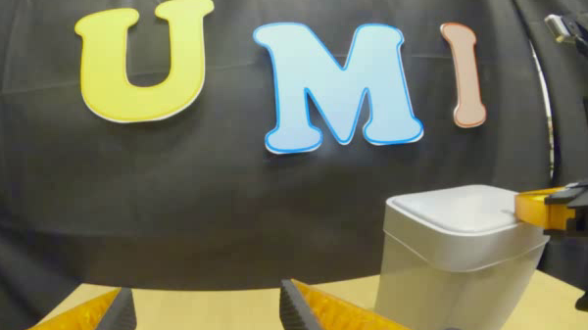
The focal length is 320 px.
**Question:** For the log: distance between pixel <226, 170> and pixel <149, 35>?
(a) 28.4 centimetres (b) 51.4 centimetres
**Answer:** (a) 28.4 centimetres

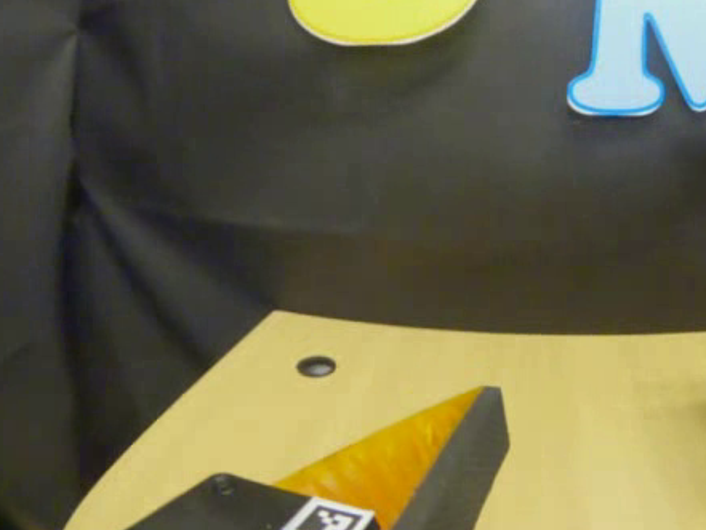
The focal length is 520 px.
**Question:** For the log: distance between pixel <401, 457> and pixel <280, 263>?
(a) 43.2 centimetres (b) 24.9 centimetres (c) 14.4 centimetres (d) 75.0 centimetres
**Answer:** (d) 75.0 centimetres

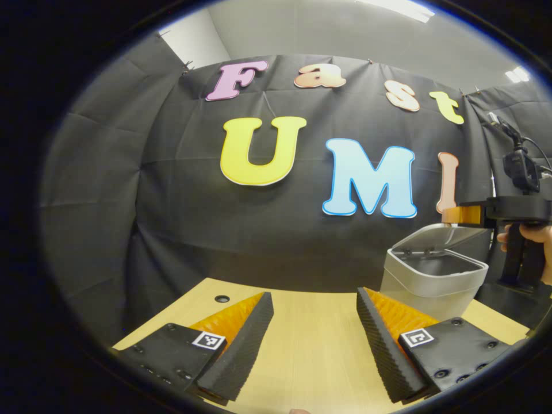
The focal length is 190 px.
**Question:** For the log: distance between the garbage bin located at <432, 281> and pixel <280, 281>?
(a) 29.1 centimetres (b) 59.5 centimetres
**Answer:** (b) 59.5 centimetres

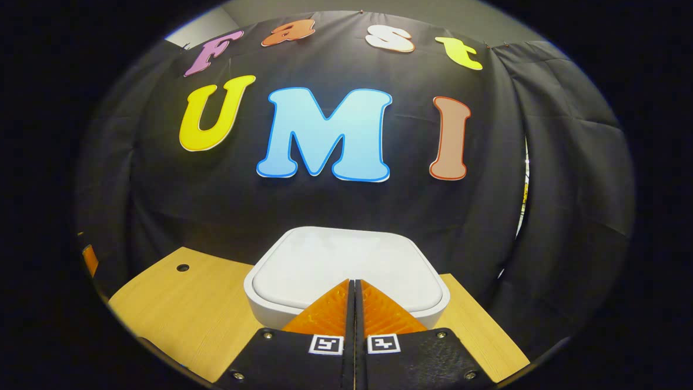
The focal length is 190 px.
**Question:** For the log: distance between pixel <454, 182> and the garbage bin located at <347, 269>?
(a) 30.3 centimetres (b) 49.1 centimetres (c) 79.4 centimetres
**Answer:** (b) 49.1 centimetres

